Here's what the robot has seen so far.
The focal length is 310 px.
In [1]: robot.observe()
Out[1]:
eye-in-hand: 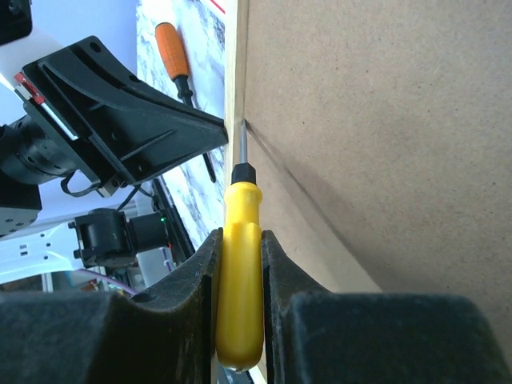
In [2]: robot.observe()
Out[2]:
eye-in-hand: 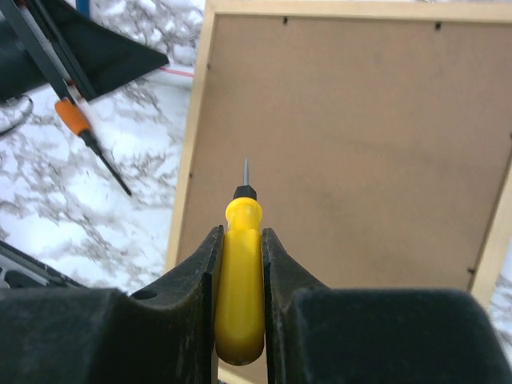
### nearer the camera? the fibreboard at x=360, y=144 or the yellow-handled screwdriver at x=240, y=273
yellow-handled screwdriver

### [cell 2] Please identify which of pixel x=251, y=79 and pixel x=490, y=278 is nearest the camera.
pixel x=490, y=278

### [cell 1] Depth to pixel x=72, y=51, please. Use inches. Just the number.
8

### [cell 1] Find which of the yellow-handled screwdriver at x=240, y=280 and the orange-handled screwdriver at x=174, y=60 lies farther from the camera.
orange-handled screwdriver

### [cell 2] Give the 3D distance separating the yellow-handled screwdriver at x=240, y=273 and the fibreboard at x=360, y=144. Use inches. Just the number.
9

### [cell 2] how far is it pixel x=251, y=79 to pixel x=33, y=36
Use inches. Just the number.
8

